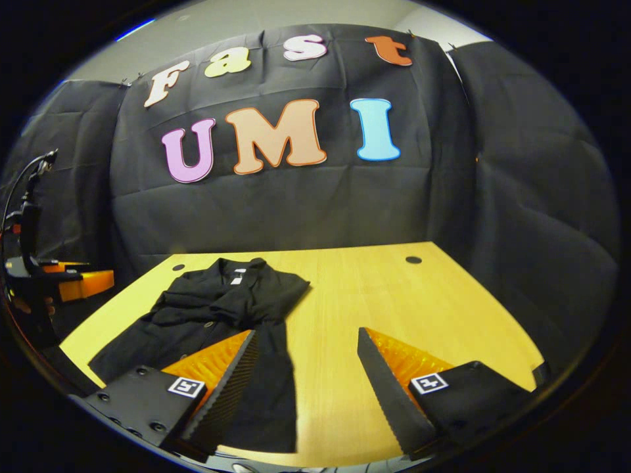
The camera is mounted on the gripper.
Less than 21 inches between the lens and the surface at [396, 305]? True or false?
true
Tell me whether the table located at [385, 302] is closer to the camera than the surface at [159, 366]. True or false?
false
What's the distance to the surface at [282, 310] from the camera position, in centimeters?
Depth: 39.0 centimeters.
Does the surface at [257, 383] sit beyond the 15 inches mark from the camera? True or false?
false
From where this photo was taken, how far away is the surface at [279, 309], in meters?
Depth: 0.386 meters.
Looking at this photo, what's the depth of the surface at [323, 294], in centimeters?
Roughly 47.1 centimeters.
